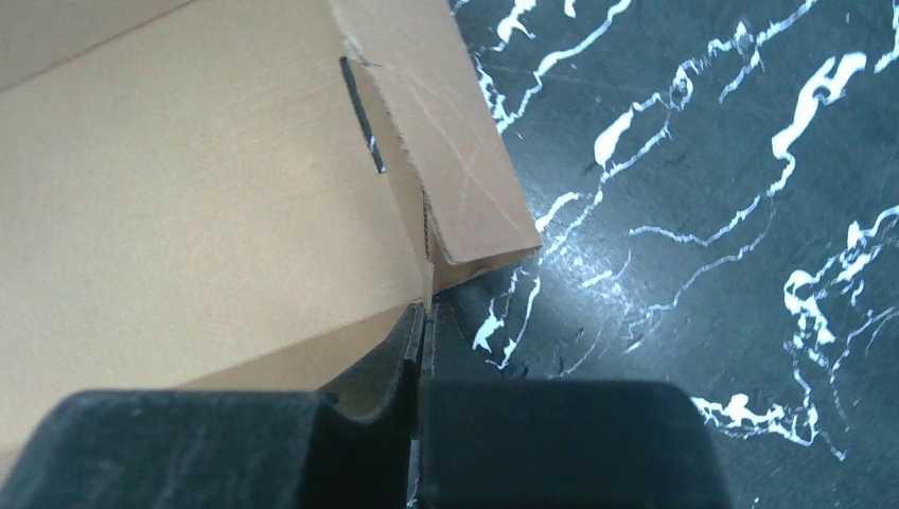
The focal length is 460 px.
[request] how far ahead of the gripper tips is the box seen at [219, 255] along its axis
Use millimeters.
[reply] Only counting the approach direction, the box is forward of the fingertip plane by 64 mm.
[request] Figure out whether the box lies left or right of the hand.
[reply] To grasp the box, the jaws have to slide left.
